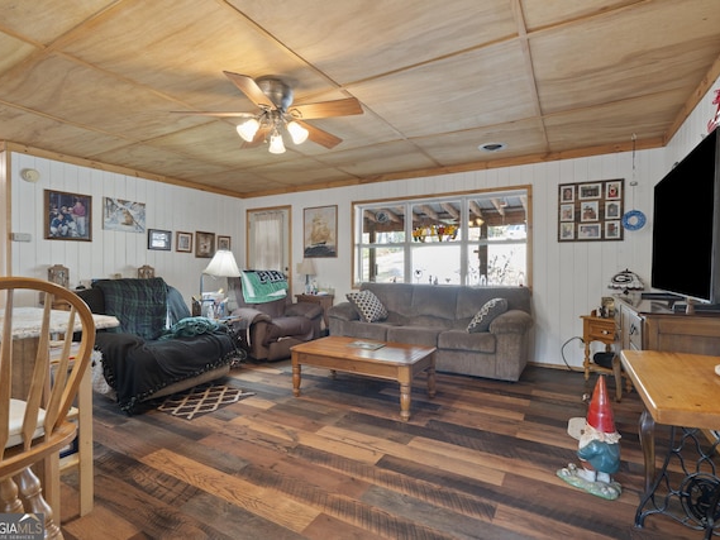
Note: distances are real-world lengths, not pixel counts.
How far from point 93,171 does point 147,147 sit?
1034 mm

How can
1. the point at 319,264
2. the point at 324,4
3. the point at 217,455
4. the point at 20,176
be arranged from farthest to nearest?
1. the point at 319,264
2. the point at 20,176
3. the point at 217,455
4. the point at 324,4

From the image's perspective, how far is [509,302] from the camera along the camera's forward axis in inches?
164

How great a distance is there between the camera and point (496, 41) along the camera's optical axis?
2079mm

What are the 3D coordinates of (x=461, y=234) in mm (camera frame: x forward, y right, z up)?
(4791, 1312, 455)

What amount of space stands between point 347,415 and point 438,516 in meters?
1.23

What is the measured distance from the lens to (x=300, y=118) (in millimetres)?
2740

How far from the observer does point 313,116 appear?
261 cm

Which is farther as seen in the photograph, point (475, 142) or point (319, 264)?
point (319, 264)

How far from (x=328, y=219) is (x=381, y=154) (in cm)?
168

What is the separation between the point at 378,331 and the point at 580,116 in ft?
9.27

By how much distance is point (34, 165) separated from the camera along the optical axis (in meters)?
4.00

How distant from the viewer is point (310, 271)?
5.60 m

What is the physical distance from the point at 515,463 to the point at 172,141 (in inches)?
157

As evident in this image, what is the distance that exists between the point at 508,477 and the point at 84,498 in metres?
2.07

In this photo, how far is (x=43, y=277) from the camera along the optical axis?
13.1 ft

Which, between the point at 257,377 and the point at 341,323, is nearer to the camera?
the point at 257,377

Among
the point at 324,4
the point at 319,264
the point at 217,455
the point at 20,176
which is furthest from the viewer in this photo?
the point at 319,264

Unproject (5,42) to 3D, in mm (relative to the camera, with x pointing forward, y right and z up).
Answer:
(2161, -1998, 1287)

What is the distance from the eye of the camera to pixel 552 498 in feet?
5.88

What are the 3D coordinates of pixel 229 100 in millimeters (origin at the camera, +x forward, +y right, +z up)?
(2874, -988, 1291)

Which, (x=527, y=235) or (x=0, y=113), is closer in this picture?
(x=0, y=113)

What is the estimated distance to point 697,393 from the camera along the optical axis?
1.17m
